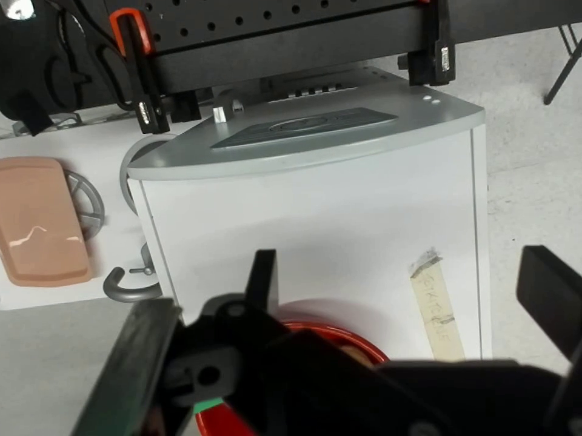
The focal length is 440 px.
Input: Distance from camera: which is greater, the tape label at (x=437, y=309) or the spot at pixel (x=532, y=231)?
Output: the spot at pixel (x=532, y=231)
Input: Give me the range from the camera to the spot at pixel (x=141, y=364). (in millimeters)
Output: 92 mm
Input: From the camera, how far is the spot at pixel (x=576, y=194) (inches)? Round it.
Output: 43 in
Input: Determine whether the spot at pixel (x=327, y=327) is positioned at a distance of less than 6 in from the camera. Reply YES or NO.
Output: NO
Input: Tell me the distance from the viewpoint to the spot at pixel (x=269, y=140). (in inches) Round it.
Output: 12 in
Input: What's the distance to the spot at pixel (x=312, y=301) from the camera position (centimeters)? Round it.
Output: 35 cm
